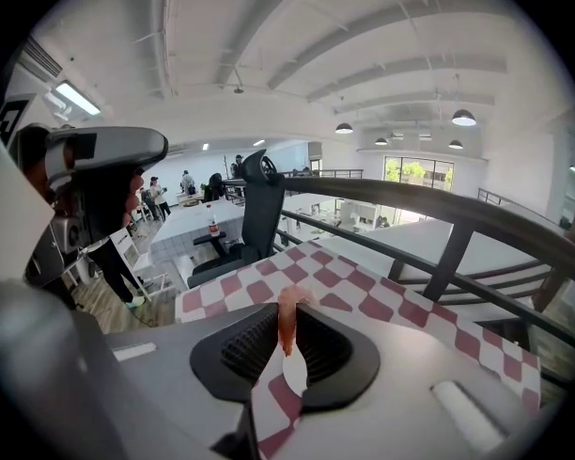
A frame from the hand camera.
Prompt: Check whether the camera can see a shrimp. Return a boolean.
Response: true

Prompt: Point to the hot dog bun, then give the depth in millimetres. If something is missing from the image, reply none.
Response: none

